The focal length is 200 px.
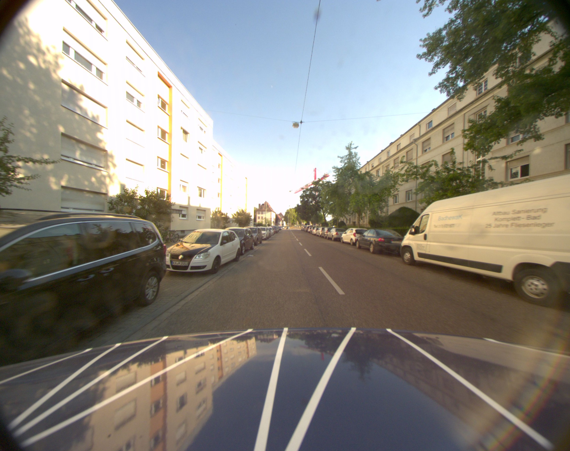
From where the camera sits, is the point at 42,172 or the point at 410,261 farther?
the point at 42,172

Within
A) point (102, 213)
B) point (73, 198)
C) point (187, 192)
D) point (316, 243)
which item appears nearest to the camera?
point (73, 198)

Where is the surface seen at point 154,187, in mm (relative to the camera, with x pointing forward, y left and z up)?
(16995, 11212, 3371)

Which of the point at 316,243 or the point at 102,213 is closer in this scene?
the point at 102,213

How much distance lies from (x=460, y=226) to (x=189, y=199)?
2328 centimetres

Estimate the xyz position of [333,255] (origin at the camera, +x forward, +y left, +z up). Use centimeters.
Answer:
(1072, -253, -151)

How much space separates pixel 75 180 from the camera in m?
11.1

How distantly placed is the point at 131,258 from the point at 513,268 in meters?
7.45

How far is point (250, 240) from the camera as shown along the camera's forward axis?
40.9ft

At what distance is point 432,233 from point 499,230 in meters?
2.10

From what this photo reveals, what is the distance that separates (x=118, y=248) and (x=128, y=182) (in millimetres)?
13528

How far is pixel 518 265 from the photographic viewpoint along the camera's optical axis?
4082mm

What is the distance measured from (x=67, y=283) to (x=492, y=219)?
7.82 m

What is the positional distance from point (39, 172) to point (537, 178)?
30450 millimetres

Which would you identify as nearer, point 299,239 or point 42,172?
point 42,172

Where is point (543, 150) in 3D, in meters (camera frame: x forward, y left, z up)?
(14.22, -18.29, 5.43)

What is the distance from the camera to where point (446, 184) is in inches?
463

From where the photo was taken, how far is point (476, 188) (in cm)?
1175

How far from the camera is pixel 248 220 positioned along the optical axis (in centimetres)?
4133

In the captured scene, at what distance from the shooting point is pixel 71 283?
7.67 feet

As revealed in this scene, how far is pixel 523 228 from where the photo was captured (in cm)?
407

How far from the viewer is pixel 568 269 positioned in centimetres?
337

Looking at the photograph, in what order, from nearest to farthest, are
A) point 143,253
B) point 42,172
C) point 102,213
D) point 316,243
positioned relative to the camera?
point 143,253 < point 42,172 < point 102,213 < point 316,243
